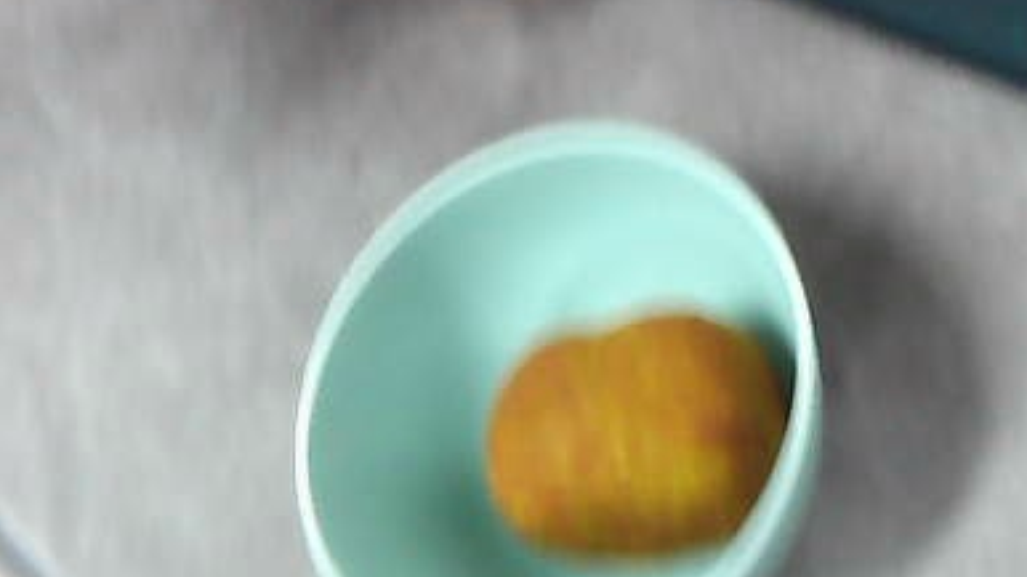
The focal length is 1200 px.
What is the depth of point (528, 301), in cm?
30.0
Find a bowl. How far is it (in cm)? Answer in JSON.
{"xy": [379, 485], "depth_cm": 28.1}
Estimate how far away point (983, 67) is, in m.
0.289
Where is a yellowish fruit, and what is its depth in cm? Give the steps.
Pixel: (637, 434)
Opposite edges: (637, 317), (637, 559)
Apparent span = 559 - 317 = 242 px
True span: about 5.2 cm
Depth = focal length * true span / apparent span = 1200 * 5.2 / 242 = 25.8 cm
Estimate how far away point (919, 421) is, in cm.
27.3
